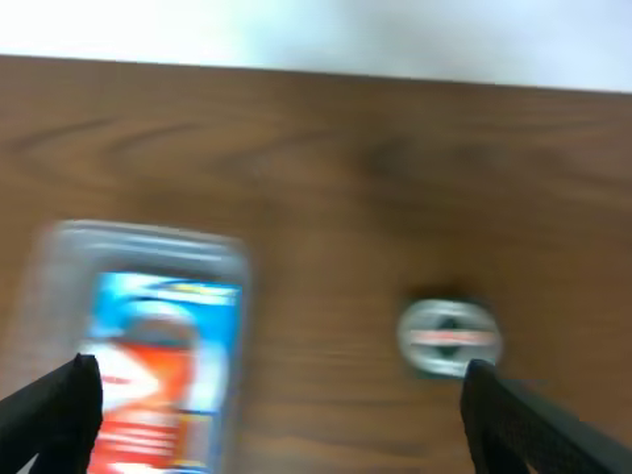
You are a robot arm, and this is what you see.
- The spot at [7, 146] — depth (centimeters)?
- About 38.0 centimeters.
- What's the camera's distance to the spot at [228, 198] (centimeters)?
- About 38.1 centimeters.
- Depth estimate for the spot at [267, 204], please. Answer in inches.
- About 15.0 inches.
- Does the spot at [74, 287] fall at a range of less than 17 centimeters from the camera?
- No.
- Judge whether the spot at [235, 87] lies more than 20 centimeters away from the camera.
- Yes.
